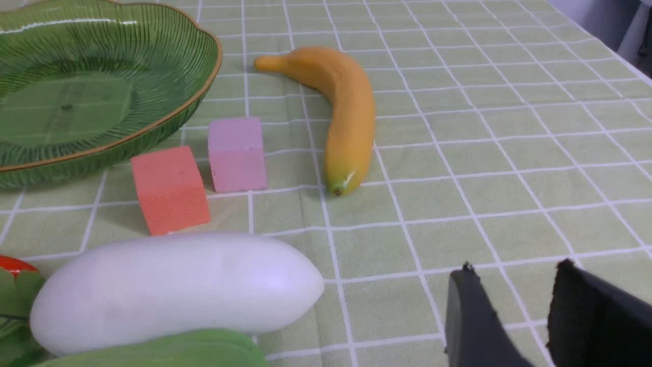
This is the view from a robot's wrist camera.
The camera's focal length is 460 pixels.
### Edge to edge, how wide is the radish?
4.5 cm

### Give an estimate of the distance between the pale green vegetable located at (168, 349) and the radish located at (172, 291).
2.5 cm

